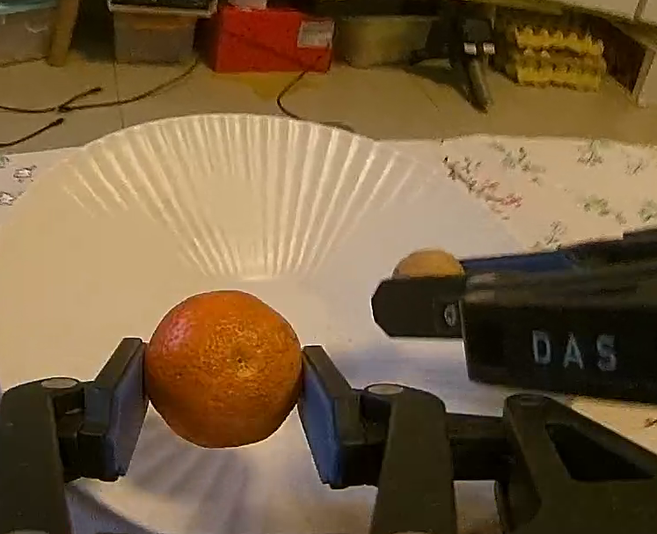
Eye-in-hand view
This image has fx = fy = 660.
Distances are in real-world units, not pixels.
Between the point at x=28, y=389 and the point at x=46, y=48, the distance is 42.2in.
Out of the point at x=275, y=281 and the point at x=141, y=89, closest to the camera is the point at x=275, y=281.
The actual distance between the point at x=275, y=281 and the point at x=43, y=138 is close to 28.8in.
Looking through the camera, the point at x=319, y=116 is about 41.5in away.
The depth of the point at x=46, y=48 is 39.4in.
The estimated depth of the point at x=28, y=389 from the camera is 3.8in.
The z-distance from the camera to the point at x=364, y=220 is 11.2in.
